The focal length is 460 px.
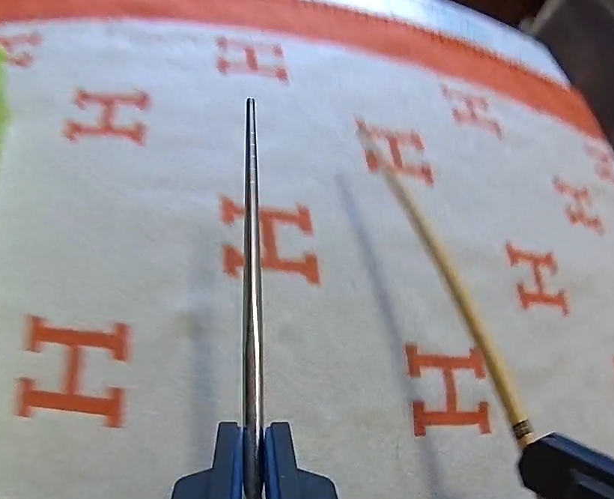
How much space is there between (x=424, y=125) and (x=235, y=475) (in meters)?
0.28

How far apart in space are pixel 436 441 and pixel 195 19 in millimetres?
322

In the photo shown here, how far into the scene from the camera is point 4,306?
17.1 centimetres

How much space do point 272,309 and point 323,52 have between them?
0.22m

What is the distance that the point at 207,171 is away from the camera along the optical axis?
0.779ft

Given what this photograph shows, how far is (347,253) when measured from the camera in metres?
0.23

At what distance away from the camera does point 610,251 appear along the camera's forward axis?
319 mm

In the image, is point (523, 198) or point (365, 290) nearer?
point (365, 290)

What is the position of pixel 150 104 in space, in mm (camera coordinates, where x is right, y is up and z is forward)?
(-89, 89, 254)

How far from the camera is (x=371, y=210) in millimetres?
255

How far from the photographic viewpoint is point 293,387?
0.19 metres

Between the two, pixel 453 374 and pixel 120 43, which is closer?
pixel 453 374

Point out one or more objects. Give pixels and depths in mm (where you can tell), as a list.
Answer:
- cream cloth [126, 204]: 214 mm
- wooden chopstick [463, 307]
- metal chopstick [251, 278]: 143 mm

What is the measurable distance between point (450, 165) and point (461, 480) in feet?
0.64

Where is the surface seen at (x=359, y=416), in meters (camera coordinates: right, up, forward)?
(0.025, -0.072, 0.192)

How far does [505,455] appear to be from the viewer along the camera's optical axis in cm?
20.3

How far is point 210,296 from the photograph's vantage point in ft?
0.66

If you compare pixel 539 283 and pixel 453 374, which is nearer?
pixel 453 374
